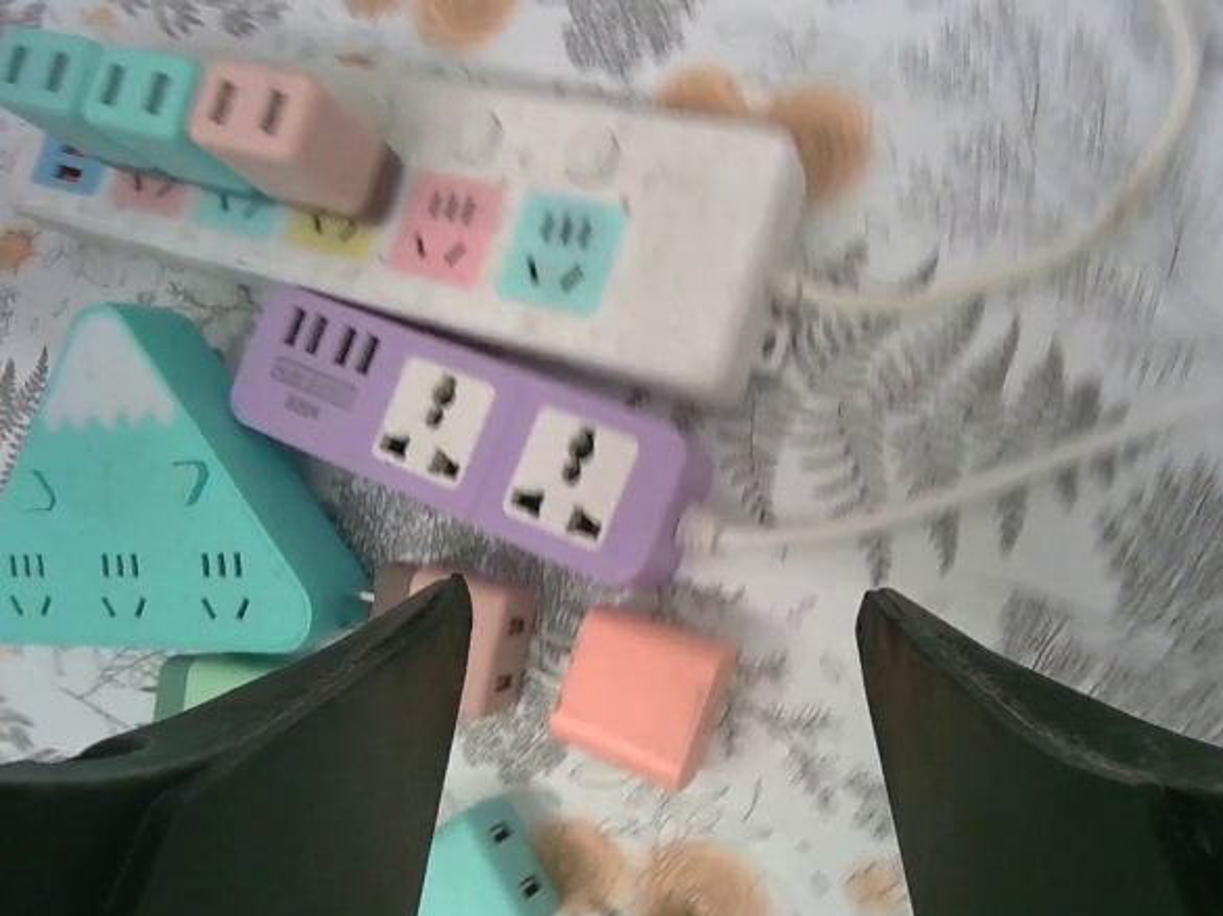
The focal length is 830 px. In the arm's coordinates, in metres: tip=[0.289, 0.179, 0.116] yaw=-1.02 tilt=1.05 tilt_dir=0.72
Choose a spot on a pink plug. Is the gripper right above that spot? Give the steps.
Pink plug: pixel (504, 607)
Going straight down, the gripper lands at: (764, 615)
Offset right in the image ≈ -0.074 m
Offset up in the image ≈ 0.002 m
Image right, in the arm's axes = (cos(yaw), sin(yaw)) = (cos(-1.02), sin(-1.02)) = (0.523, -0.852)
Image up, in the arm's axes = (-sin(yaw), cos(yaw)) = (0.852, 0.523)
Move = offset right × image right + offset up × image up = -0.074 × (0.523, -0.852) + 0.002 × (0.852, 0.523) = (-0.037, 0.064) m
Goal = tip + move = (0.289, 0.179) + (-0.037, 0.064) = (0.252, 0.243) m
Distance to move = √((-0.037)² + 0.064²) = 0.074 m
Lined up (within 0.02 m)? 0.074 ≥ 0.02, so no
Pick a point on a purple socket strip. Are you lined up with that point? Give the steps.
Purple socket strip: pixel (582, 479)
Going straight down, the gripper lands at: (764, 615)
Offset right in the image ≈ -0.047 m
Offset up in the image ≈ 0.038 m
Image right, in the arm's axes = (cos(yaw), sin(yaw)) = (cos(-1.02), sin(-1.02)) = (0.523, -0.852)
Image up, in the arm's axes = (-sin(yaw), cos(yaw)) = (0.852, 0.523)
Move = offset right × image right + offset up × image up = -0.047 × (0.523, -0.852) + 0.038 × (0.852, 0.523) = (0.008, 0.060) m
Goal = tip + move = (0.289, 0.179) + (0.008, 0.060) = (0.297, 0.239) m
Distance to move = √(0.008² + 0.060²) = 0.061 m
Lined up (within 0.02 m)? 0.061 ≥ 0.02, so no
